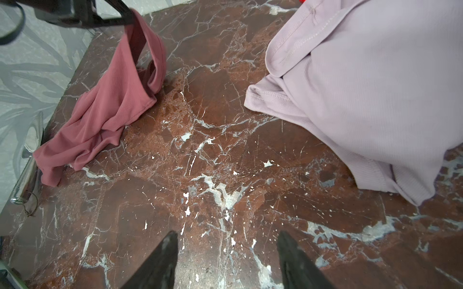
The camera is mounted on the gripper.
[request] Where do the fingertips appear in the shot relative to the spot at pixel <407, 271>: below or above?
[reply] Above.
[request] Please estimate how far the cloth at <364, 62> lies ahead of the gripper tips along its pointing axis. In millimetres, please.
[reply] 107 millimeters.
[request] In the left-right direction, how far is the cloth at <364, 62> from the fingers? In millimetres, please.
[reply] 133 millimeters to the right.
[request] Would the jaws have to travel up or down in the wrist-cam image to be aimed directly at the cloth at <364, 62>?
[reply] Up.
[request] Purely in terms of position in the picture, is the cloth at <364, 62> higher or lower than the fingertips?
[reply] Higher.
